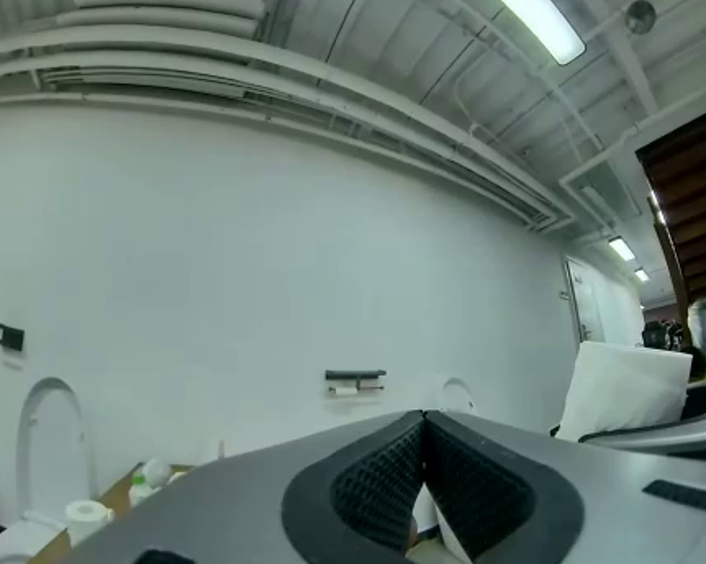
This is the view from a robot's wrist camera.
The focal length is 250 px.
Find the distance between the surface at (244,413) and the camera. Give it in meters. Tell me briefly. Answer: 1.10 m from the camera.
Find the distance between the surface at (315,192) and the camera. Give it in meters. Tell me briefly. Answer: 1.60 m from the camera.
Find the distance between the surface at (338,171) and the camera. Give it in meters. Tell me briefly. Answer: 1.71 m from the camera.
